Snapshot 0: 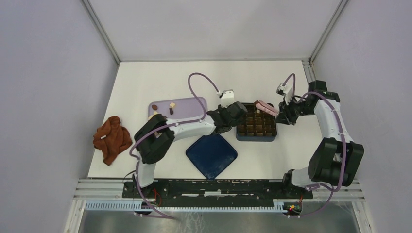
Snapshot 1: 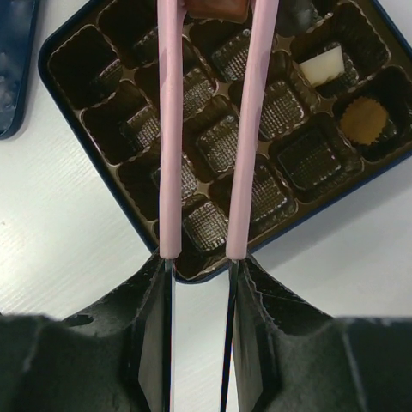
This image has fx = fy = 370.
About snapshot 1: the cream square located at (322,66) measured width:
1.7 centimeters
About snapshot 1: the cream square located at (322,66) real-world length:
2.5 centimeters
